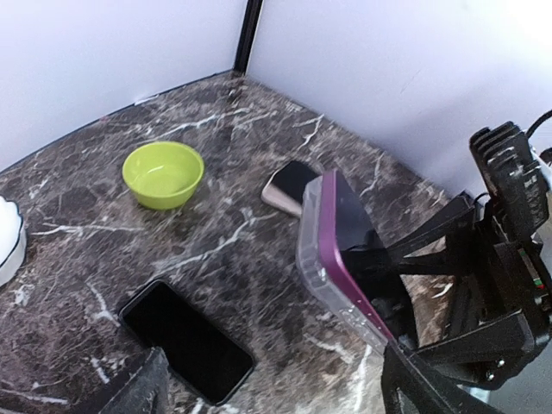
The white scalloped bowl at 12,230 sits 396 millimetres from the gripper's fingertips.
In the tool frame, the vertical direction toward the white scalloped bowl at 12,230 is down.
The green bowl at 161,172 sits 390 millimetres from the gripper's fingertips.
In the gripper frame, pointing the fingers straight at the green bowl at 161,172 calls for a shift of 168 millimetres left and 36 millimetres down.
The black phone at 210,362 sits 220 millimetres from the gripper's fingertips.
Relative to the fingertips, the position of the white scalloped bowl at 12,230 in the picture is higher.
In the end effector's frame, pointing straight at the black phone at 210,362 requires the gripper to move down.
